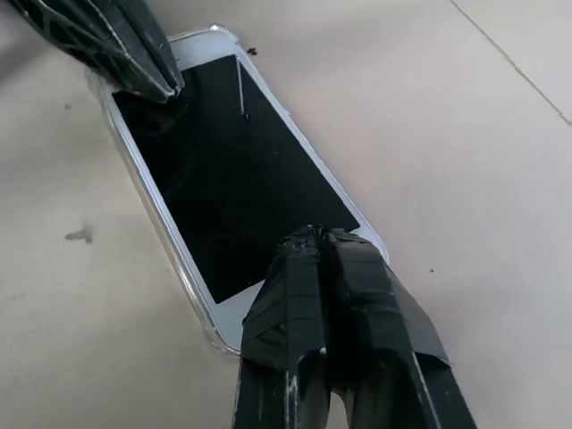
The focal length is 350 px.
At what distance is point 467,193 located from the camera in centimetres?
12.8

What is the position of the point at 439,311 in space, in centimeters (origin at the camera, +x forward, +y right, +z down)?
(10.8, 4.9, 3.0)

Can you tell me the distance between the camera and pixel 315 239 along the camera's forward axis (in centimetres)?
8.9

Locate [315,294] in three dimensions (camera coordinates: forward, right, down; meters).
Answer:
(0.064, 0.006, 0.015)

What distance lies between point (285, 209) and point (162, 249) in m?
0.04

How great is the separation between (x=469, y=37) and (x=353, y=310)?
6.43 inches

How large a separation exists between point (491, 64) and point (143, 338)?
180mm

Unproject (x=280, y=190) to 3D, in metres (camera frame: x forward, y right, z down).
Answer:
(0.120, 0.000, -0.008)

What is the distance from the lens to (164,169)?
118 millimetres

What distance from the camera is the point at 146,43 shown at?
0.11m

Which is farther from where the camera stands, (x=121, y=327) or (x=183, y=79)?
(x=183, y=79)

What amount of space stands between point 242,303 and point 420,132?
93 mm

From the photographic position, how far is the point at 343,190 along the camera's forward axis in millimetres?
123

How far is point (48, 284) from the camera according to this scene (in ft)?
0.34

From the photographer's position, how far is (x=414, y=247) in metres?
0.12

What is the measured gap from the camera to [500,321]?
4.28 inches

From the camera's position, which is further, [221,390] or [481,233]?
[481,233]

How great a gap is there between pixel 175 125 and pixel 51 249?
5.6 centimetres

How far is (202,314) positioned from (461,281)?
8.2 cm

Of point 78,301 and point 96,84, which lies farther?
point 96,84

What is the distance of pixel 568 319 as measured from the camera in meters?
0.11
